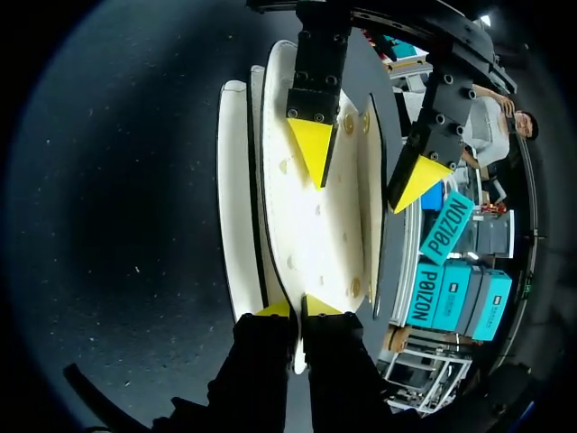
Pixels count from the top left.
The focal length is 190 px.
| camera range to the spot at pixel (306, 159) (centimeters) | 9.9 |
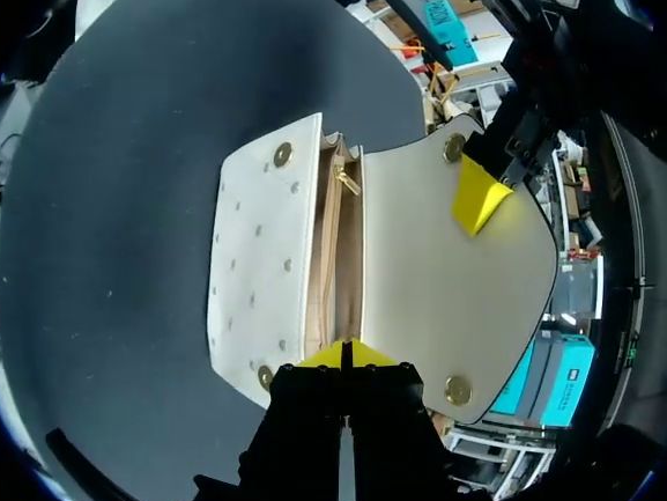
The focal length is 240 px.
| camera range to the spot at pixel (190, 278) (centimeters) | 20.2 |
